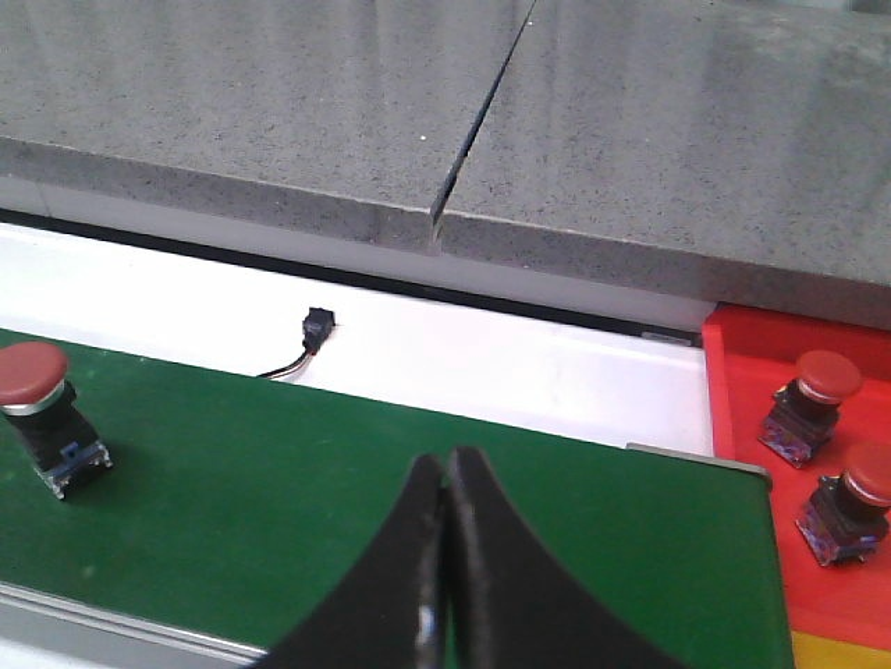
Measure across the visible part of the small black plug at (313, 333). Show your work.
Actual size: about 3.4 cm
Endpoints: (306, 347), (325, 310)
Size in the image = sqrt((325 - 306)^2 + (347 - 310)^2) = 42 px
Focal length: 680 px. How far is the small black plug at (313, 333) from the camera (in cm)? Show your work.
Depth = focal length * actual size / size in the image = 680 * 3.4 / 42 = 55.0 cm
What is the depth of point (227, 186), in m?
0.537
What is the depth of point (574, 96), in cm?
66.5
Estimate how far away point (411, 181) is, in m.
0.535
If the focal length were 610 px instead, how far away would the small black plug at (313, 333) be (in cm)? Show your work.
Depth = focal length * actual size / size in the image = 610 * 3.4 / 42 = 49.4 cm
